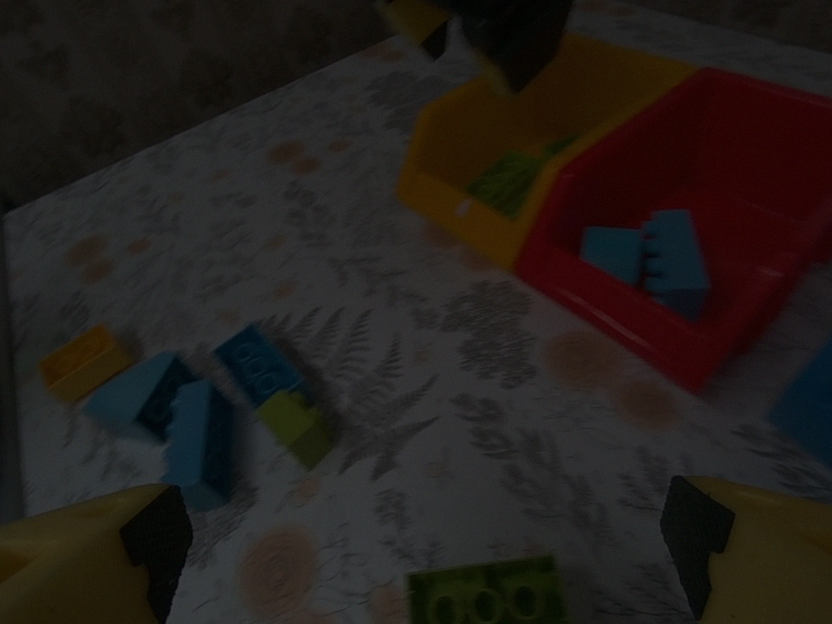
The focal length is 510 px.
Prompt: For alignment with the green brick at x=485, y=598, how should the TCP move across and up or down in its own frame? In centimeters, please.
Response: 2.6 cm right and 12.1 cm down

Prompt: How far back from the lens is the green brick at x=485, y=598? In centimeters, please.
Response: 20.5 cm

